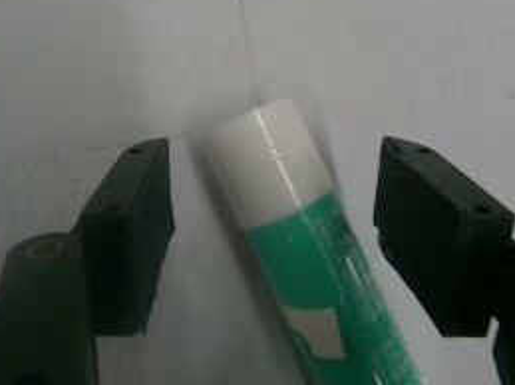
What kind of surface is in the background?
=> A pale, whitish surface with faint lines
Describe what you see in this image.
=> A green tube with a white cap, resembling a glue stick, lies at an angle in the middle of the view. Two dark gripper fingers are on either side of it. The background is pale with a few faint lines and marks.
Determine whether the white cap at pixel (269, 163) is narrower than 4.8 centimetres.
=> yes
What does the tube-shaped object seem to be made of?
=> Smooth, shiny plastic
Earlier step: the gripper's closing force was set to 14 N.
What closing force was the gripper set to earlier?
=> 14 N
